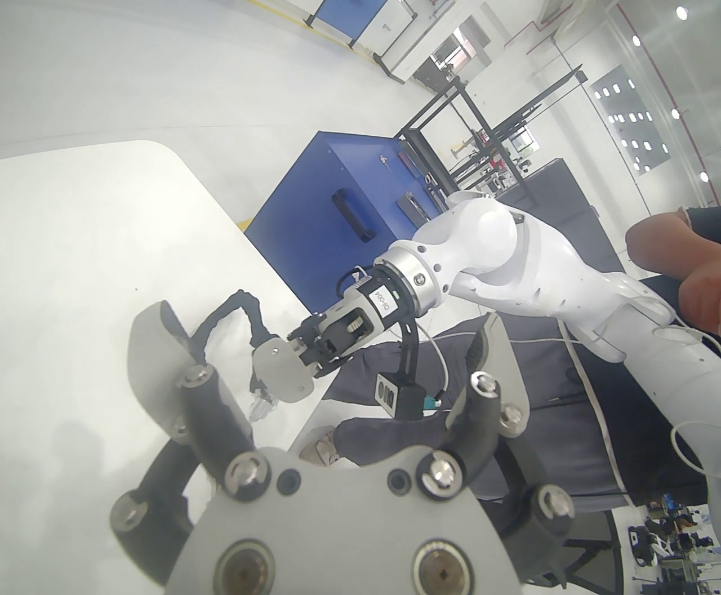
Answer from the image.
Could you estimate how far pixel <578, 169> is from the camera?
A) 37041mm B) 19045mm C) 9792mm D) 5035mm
D) 5035mm
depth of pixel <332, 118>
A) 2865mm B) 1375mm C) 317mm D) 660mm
A) 2865mm
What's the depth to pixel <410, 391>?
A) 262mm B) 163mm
A) 262mm
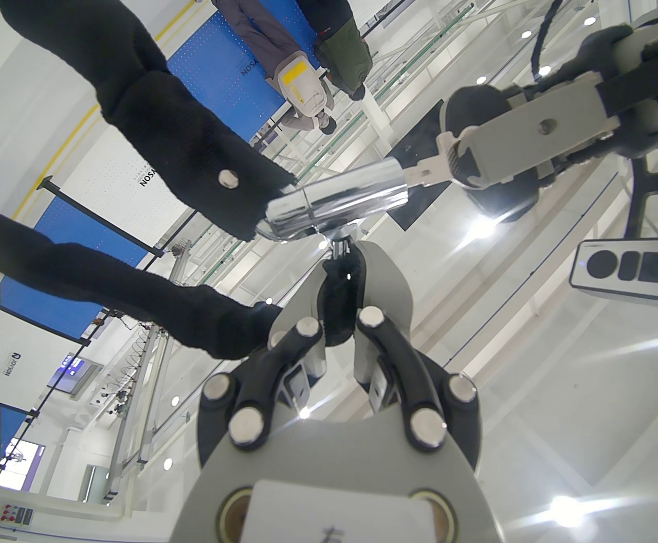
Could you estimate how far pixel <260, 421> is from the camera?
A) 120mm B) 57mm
B) 57mm
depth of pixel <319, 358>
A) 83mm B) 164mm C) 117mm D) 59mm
A) 83mm
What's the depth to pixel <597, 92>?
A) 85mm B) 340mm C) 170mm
A) 85mm
